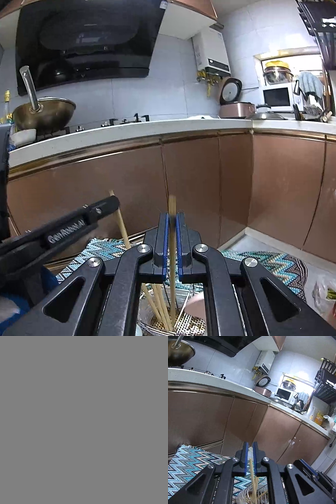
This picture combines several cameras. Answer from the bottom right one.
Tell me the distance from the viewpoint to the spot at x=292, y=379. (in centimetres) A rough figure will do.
Relative to the camera, the spot at x=292, y=379 sits at a depth of 134 cm.
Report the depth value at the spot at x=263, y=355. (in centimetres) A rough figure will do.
The spot at x=263, y=355 lies at roughly 105 cm from the camera.
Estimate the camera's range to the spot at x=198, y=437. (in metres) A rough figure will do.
The spot at x=198, y=437 has a depth from the camera of 0.36 m.
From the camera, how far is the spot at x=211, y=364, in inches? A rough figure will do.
The camera is separated from the spot at x=211, y=364 by 25 in.
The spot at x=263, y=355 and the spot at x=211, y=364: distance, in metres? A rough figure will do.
The Euclidean distance from the spot at x=263, y=355 to the spot at x=211, y=364 measures 0.92 m.
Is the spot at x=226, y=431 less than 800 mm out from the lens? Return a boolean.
True
